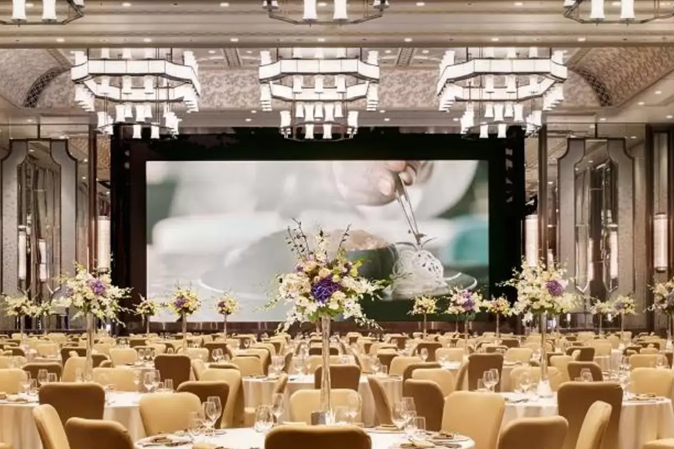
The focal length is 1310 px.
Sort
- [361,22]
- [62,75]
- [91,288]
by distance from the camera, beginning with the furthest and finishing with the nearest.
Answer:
[62,75] > [361,22] > [91,288]

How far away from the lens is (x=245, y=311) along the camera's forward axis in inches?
1014

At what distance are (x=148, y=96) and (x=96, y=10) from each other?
171 cm

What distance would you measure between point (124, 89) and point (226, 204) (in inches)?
345

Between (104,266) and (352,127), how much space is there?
4951 mm

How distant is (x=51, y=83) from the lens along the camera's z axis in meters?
23.4

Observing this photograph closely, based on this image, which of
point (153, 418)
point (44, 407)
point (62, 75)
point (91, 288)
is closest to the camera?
point (44, 407)

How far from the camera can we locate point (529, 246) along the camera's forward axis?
25.9 m

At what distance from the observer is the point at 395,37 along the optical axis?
17079mm

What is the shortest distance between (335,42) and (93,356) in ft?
24.8

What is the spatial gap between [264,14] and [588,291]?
12641 millimetres

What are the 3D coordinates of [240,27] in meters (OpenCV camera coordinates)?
(-1.21, -2.46, 16.76)

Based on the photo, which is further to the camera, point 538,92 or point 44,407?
point 538,92

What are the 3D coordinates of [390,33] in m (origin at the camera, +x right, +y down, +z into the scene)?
(0.67, -2.39, 16.86)

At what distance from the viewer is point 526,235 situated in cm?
2593

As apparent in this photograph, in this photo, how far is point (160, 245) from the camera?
1009 inches

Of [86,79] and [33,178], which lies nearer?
[86,79]

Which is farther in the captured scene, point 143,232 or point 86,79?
point 143,232

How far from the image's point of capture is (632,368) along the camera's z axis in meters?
10.9

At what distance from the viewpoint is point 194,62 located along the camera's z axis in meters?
17.3

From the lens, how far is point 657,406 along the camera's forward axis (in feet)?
28.4

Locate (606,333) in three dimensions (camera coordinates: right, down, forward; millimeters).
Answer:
(4994, 2042, 24433)

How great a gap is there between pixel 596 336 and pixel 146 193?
10.00 metres
